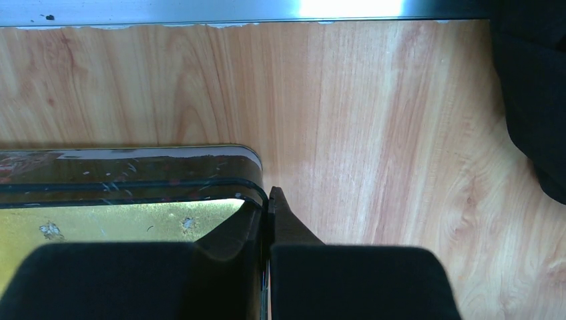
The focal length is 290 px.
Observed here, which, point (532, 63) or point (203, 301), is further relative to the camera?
point (532, 63)

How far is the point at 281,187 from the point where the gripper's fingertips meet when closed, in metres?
0.020

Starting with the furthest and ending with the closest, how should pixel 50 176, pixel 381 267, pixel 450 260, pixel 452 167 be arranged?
pixel 450 260 → pixel 452 167 → pixel 50 176 → pixel 381 267

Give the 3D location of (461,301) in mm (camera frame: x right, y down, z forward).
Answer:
(133, 106, 209)

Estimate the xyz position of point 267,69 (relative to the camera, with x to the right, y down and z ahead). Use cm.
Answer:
(-0.6, -4.4, 14.2)

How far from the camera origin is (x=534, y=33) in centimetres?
10.6

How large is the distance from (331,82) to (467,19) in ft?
0.231

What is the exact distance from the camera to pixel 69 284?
0.031 meters

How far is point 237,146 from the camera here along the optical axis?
0.158 metres

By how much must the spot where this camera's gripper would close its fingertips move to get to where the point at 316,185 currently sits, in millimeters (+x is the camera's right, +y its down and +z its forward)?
(27, -4, 19)

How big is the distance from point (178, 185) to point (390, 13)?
0.418 feet

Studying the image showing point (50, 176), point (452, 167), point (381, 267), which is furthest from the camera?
point (452, 167)

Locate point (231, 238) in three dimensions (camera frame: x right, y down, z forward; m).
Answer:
(-0.014, 0.023, 0.083)

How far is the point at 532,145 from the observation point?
5.41 inches

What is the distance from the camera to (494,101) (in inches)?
5.94

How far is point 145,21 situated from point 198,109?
0.155ft

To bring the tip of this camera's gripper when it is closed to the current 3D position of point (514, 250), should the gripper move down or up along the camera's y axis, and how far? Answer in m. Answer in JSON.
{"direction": "down", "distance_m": 0.042}

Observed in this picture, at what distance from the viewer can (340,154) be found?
0.161 metres

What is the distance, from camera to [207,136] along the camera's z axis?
0.155 meters

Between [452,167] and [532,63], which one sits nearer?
[532,63]

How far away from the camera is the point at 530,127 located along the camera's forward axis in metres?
0.132

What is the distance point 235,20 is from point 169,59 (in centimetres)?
3.7

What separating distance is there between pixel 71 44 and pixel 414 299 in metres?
0.169

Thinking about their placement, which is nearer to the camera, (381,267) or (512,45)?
(381,267)

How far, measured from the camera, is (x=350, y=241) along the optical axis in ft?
0.602

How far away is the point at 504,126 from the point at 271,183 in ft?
0.434

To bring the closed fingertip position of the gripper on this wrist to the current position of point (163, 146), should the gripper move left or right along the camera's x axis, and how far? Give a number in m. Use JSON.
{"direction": "left", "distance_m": 0.058}
